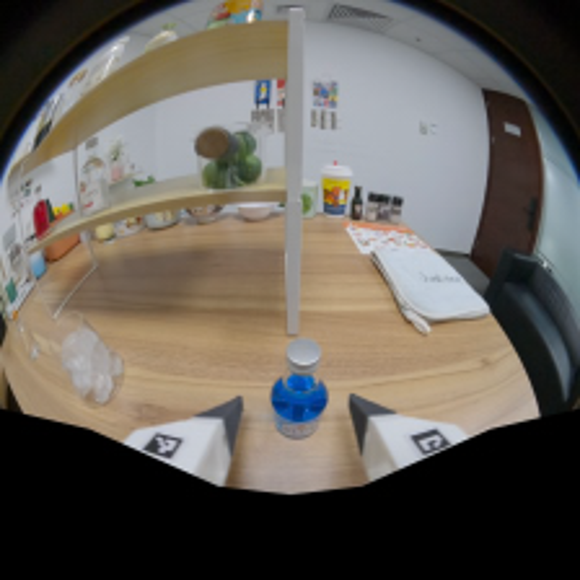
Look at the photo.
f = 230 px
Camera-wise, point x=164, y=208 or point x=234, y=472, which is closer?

point x=234, y=472

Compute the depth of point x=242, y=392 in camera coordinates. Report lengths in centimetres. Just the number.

19.4

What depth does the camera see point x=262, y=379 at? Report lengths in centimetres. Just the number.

20.7

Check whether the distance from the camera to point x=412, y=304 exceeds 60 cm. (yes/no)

No.

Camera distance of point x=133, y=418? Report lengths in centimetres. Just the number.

15.3

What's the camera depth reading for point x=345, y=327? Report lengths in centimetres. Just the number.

26.6

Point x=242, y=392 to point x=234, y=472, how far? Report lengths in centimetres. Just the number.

8.0

